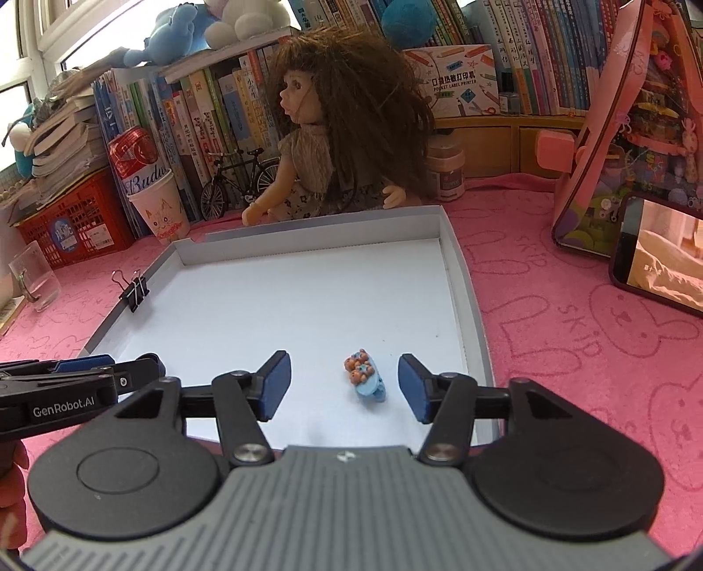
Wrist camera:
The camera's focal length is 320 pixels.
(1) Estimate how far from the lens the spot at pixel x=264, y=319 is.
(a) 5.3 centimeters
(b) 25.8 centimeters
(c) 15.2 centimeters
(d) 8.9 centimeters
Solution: (b)
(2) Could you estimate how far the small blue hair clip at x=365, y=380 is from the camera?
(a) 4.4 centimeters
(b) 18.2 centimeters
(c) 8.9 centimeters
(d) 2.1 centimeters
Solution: (b)
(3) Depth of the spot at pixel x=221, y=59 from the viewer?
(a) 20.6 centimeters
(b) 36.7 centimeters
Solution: (b)
